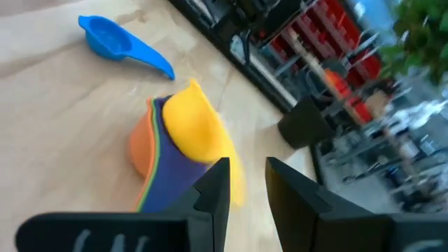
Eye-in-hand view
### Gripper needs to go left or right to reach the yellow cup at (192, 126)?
left

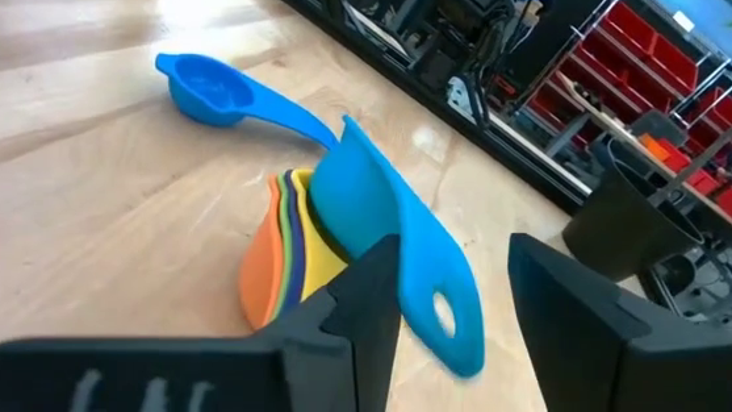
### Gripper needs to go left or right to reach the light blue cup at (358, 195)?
left

